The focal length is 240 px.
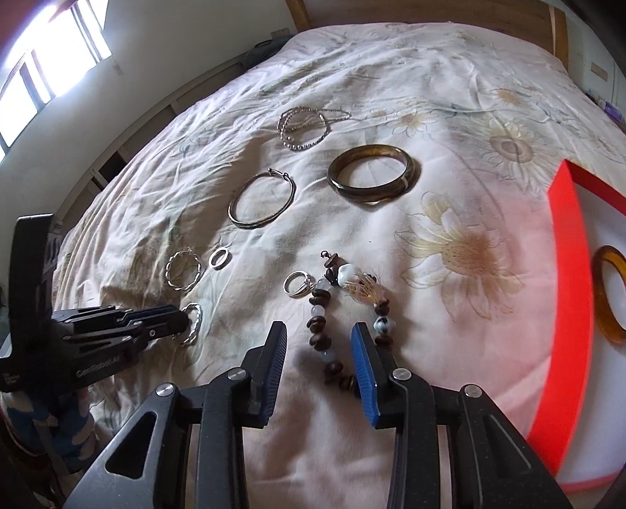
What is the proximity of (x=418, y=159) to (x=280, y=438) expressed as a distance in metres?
0.225

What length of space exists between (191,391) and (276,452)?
0.235ft

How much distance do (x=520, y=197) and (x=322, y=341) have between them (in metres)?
0.184

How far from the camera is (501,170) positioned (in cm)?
15.2

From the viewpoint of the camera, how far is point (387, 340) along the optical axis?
0.122m

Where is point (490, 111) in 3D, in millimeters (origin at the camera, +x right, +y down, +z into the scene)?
(222, -201, 205)

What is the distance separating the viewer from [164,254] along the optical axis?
20.5cm

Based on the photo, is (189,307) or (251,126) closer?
(189,307)

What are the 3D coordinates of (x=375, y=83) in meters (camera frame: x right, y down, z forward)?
(0.092, -0.297, 0.302)

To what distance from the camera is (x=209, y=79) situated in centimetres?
116.7

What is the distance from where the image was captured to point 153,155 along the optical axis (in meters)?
0.417

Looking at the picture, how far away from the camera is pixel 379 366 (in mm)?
83

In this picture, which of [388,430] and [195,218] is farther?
[195,218]

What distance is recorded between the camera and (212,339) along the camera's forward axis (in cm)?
15.4

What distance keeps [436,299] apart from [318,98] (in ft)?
0.961

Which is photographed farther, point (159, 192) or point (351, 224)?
point (159, 192)

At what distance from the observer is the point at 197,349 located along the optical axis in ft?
0.502
